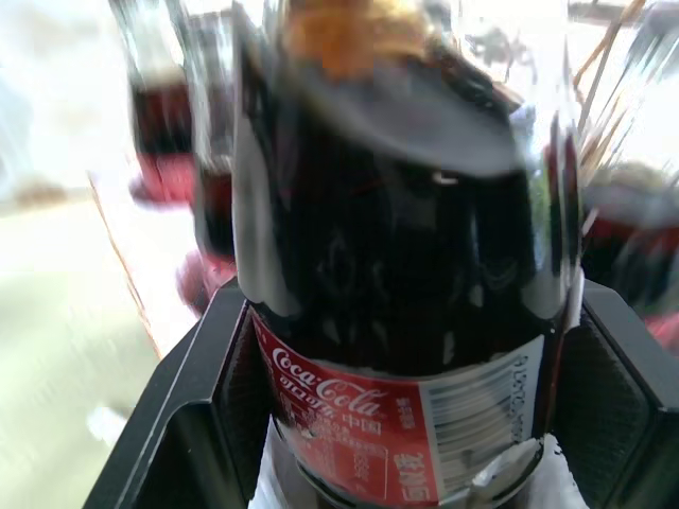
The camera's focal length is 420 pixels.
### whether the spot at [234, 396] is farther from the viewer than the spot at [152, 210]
no

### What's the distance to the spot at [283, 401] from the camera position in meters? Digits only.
0.065

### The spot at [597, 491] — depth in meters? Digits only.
0.062

